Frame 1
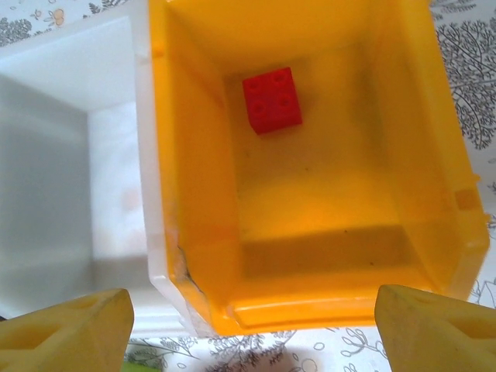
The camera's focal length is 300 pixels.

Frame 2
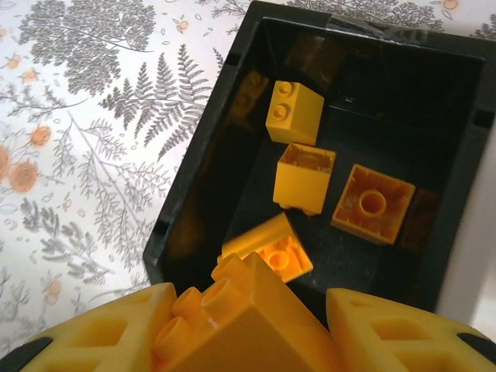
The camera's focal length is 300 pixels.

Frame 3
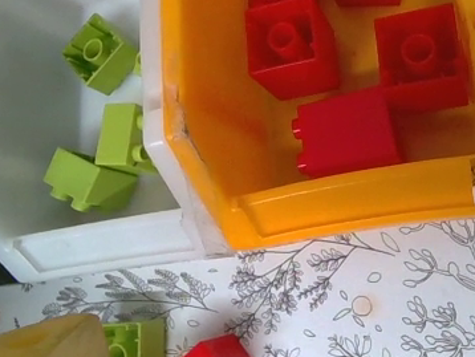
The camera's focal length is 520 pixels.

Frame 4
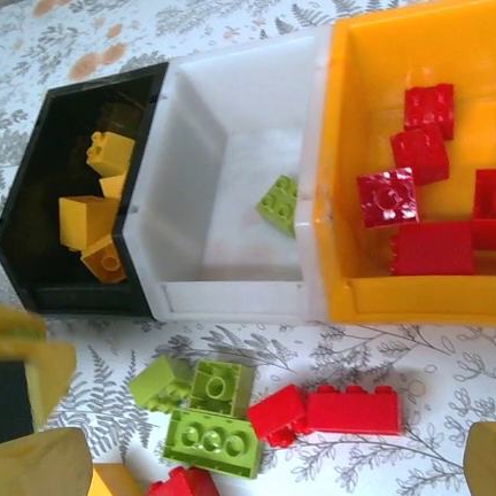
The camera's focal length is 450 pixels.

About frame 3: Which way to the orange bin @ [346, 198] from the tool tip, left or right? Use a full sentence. To center on the orange bin @ [346, 198], the arm must translate right.
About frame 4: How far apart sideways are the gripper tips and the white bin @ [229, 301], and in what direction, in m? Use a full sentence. The arm's lateral step to align the jaws with the white bin @ [229, 301] is 0.026 m to the left.
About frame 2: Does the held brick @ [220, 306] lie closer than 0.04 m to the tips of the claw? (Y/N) Y.
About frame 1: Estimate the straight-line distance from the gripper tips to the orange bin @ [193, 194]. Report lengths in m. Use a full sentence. Measured at the fingertips, my distance to the orange bin @ [193, 194] is 0.068 m.
